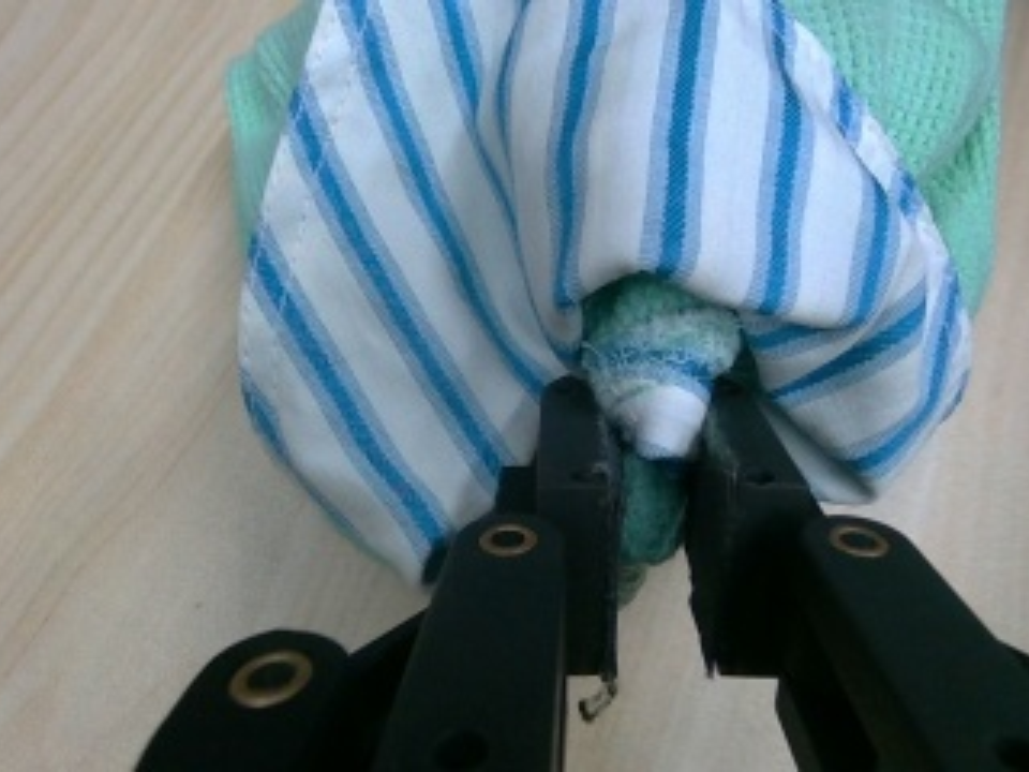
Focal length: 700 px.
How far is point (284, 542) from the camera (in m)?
0.140
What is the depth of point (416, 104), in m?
0.098
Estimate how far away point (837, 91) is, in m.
0.085
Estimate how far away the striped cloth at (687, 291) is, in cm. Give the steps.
Actual size: about 9.7 cm
Edges: (245, 291), (956, 291)
Size in the image = 956 - 245 = 711 px
Distance from the camera = focal length * actual size / size in the image = 700 * 9.7 / 711 = 9.5 cm
